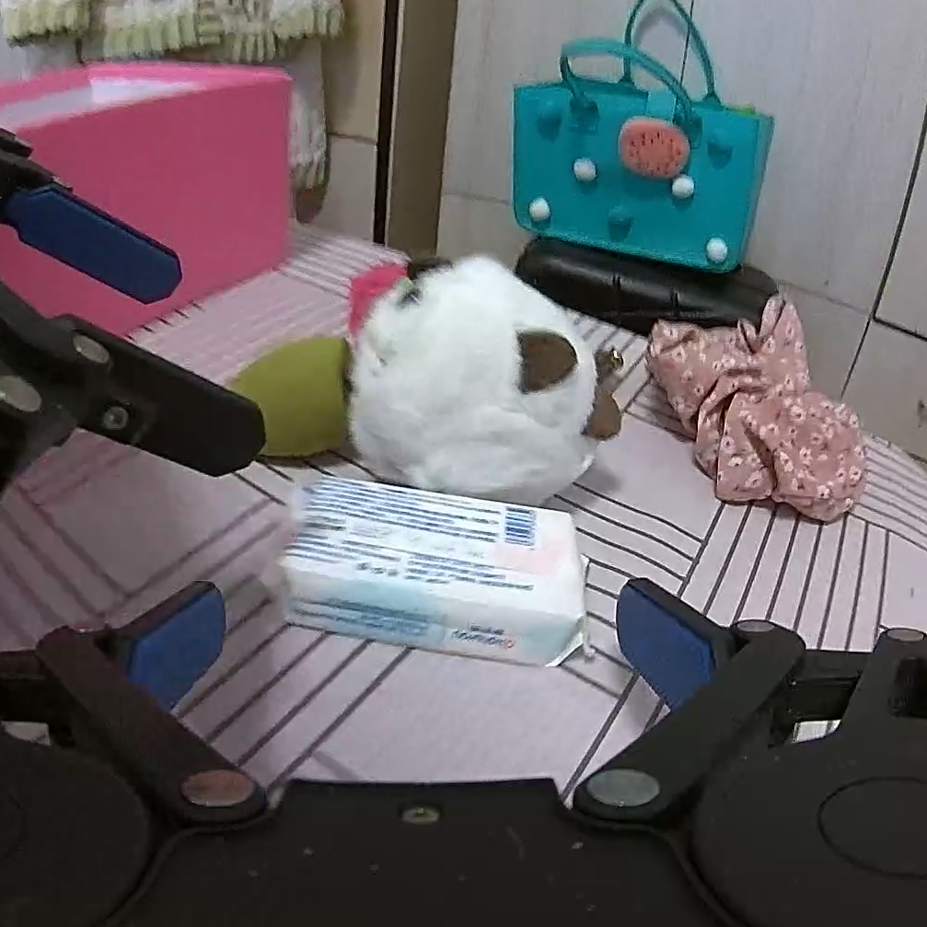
Suppose another picture is butted against this photo's right edge. Is the green teardrop sponge nearer that shared border than the opposite edge?
=> No
If the green teardrop sponge were mistakenly moved to exactly where the white plush toy is, would it shift to the left or right?
=> Right
After the wrist spins the camera 360 degrees about its viewing axis, where does the teal felt bag at (620, 167) appear, left or right?
=> Right
